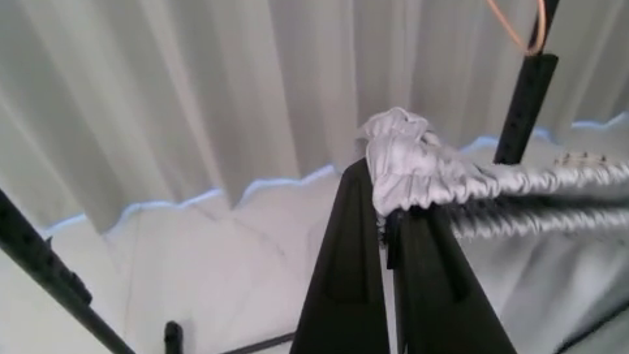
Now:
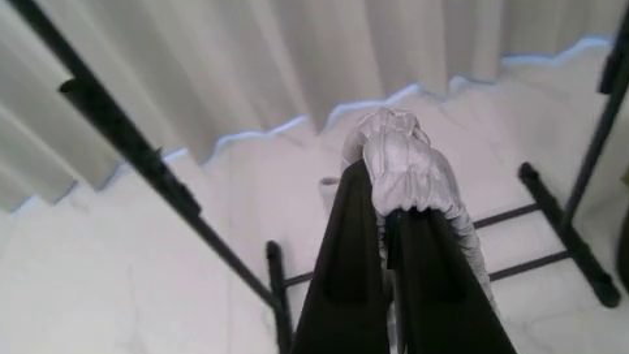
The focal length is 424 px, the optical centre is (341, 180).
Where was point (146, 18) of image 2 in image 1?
[57, 83]
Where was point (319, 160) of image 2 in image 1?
[233, 235]
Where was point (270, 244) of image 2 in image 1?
[170, 324]
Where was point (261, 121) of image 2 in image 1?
[173, 191]
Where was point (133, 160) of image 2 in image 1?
[16, 254]
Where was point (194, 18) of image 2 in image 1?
[111, 88]
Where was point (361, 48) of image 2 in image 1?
[280, 129]
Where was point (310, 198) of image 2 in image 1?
[219, 275]
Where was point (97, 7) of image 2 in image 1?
[0, 67]
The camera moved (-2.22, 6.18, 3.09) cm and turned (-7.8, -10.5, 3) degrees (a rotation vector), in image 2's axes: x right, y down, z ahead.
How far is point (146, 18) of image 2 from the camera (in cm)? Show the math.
Match in image 1: (57, 83)
Lens distortion: small
Without the rotation = (57, 83) rotated by (7.8, 10.5, -3) degrees = (145, 45)
Parallax in y = 45 − 18 = 27 px
Pixels from centre = 45 − 180 = -135 px
Depth = (focal length × move down − pixels from centre × move ahead) / parallax = (424 × 6.18 − (-135) × 3.09) / 27 = (2620.32 − (-417.15)) / 27 = 3037.47 / 27 = 112.5 cm
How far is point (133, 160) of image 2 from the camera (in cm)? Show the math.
Match in image 1: (16, 254)
Lens distortion: small
Without the rotation = (16, 254) rotated by (7.8, 10.5, -3) degrees = (131, 204)
Parallax in y = 204 − 160 = 44 px
Pixels from centre = 204 − 180 = 24 px
Depth = (focal length × move down − pixels from centre × move ahead) / parallax = (424 × 6.18 − 24 × 3.09) / 44 = (2620.32 − 74.16) / 44 = 2546.16 / 44 = 57.9 cm
